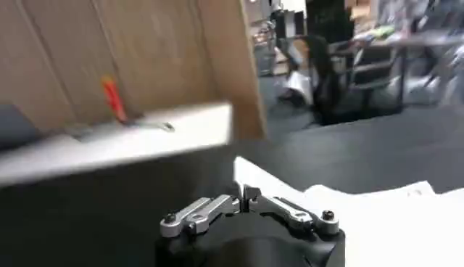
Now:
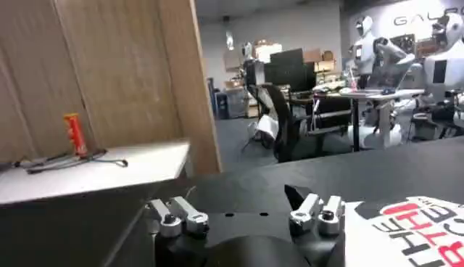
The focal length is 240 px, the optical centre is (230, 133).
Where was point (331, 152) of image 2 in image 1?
[378, 109]
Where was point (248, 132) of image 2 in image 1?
[275, 91]
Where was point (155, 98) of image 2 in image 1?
[189, 57]
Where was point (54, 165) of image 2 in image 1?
[96, 131]
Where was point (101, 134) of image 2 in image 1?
[136, 98]
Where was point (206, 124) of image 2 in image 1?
[249, 82]
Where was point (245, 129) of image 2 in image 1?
[271, 88]
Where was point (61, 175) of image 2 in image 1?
[107, 142]
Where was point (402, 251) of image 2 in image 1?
out of view
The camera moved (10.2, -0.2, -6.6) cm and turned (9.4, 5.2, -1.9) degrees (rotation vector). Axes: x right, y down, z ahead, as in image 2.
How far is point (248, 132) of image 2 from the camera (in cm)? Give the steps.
Match in image 1: (275, 91)
Lens distortion: small
Without the rotation = (275, 91) rotated by (-9.4, -5.2, 1.9) degrees = (253, 132)
Parallax in x = 253 − 248 = 5 px, too small to triangulate
Estimated depth ≈ 463.7 cm
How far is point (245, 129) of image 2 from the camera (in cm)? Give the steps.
Match in image 1: (271, 88)
Lens distortion: small
Without the rotation = (271, 88) rotated by (-9.4, -5.2, 1.9) degrees = (249, 129)
Parallax in x = 249 − 245 = 4 px, too small to triangulate
Estimated depth ≈ 507.2 cm
